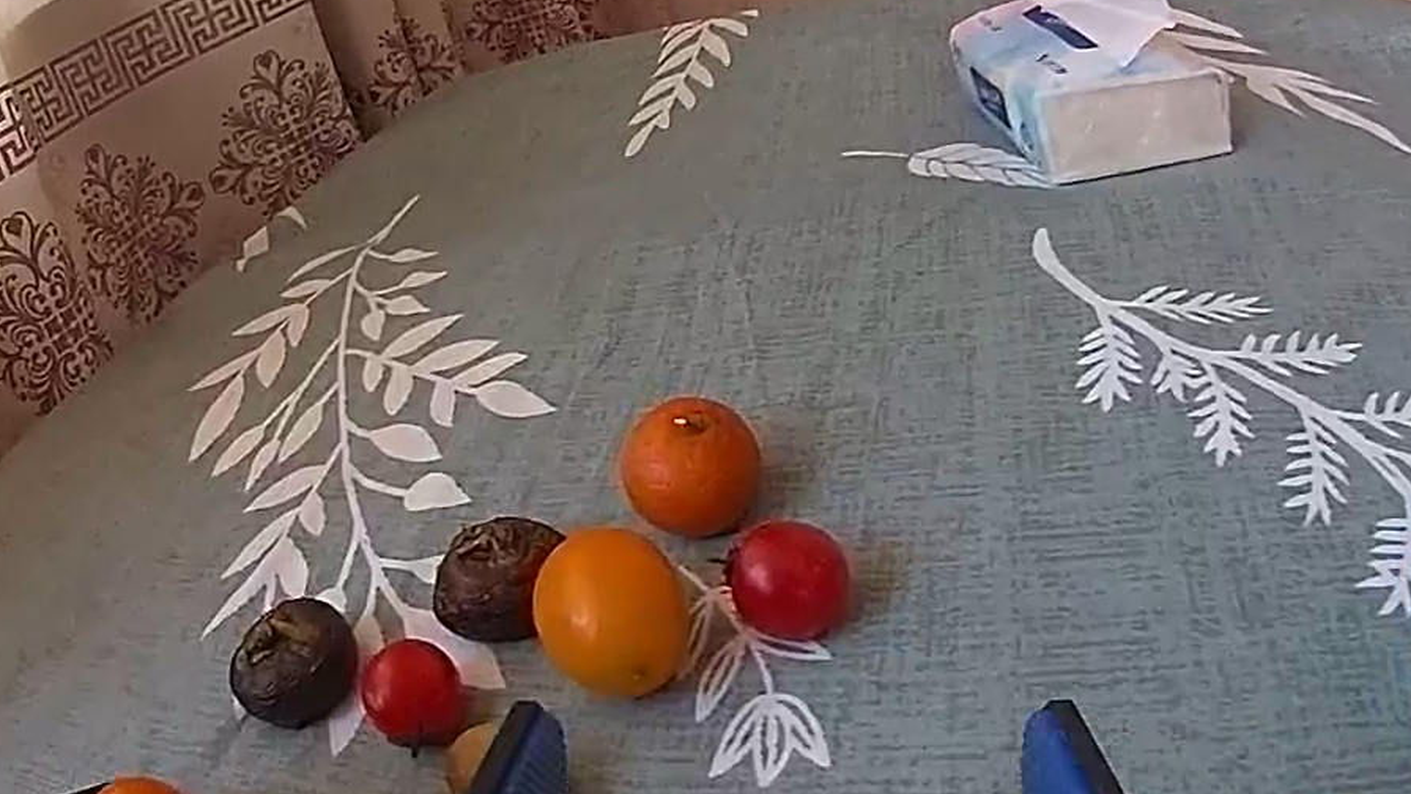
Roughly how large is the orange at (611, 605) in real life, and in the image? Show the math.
Real size ≈ 4.1 cm
Edge pixels: (611, 526), (611, 695)
Size in pixels = 695 - 526 = 169 px
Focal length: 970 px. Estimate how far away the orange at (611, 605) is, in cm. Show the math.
Depth = focal length * real size / size in pixels = 970 * 4.1 / 169 = 23.5 cm
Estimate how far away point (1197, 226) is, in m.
0.341
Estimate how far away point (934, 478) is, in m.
0.271
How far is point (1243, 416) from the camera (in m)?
0.262
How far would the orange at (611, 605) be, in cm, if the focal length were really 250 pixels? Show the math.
Depth = focal length * real size / size in pixels = 250 * 4.1 / 169 = 6.1 cm
